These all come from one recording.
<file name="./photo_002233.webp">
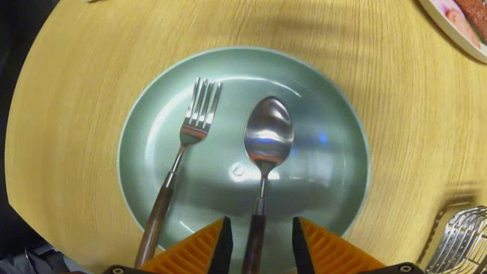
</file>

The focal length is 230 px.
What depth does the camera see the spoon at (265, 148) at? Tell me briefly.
Depth: 18.1 centimetres.
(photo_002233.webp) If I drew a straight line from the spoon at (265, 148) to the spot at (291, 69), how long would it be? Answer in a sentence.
The distance is about 7.5 centimetres.
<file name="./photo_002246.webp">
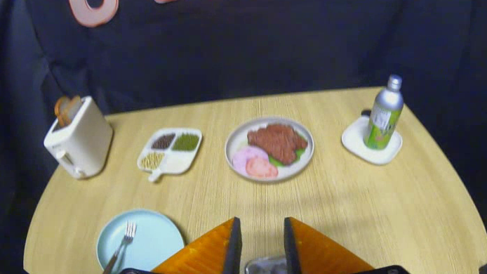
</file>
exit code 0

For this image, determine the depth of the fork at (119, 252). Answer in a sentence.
That's 35.5 centimetres.
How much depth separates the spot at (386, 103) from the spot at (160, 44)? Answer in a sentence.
It's 29.1 centimetres deeper.
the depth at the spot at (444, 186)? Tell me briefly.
Somewhere near 34.2 centimetres.
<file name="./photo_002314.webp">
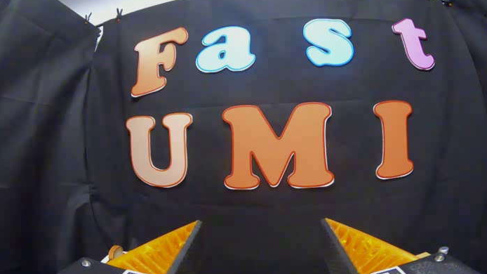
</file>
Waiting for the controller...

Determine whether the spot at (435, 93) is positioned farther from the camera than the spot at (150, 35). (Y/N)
N
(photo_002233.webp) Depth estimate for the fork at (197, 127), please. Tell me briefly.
Roughly 19.7 centimetres.
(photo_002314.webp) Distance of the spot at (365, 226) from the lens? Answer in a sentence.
I'd say 63.1 centimetres.
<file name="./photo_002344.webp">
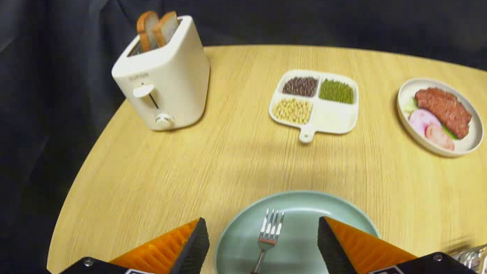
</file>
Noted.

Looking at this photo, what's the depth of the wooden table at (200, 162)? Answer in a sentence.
It's about 37.6 centimetres away.
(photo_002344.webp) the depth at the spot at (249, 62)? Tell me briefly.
Approximately 54.1 centimetres.
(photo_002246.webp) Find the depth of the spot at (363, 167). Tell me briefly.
Roughly 43.7 centimetres.
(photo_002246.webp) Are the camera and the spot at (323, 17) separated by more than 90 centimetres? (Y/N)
N
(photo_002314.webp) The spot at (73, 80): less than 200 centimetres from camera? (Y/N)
Y
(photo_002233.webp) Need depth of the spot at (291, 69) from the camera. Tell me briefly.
Depth: 17.4 centimetres.
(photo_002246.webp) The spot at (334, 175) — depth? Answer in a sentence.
I'd say 43.9 centimetres.
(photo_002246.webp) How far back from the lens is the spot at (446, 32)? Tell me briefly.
Estimated at 44.5 centimetres.
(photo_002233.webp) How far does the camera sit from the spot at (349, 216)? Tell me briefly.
Looks like 15.8 centimetres.
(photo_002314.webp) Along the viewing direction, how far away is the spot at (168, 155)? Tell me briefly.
Close to 78.4 centimetres.
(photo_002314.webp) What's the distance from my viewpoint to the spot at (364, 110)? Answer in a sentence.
I'd say 65.7 centimetres.
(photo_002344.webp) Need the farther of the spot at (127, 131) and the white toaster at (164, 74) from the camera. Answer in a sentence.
The more distant is the spot at (127, 131).
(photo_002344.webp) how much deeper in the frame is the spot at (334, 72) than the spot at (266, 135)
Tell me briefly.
8.4 centimetres farther.
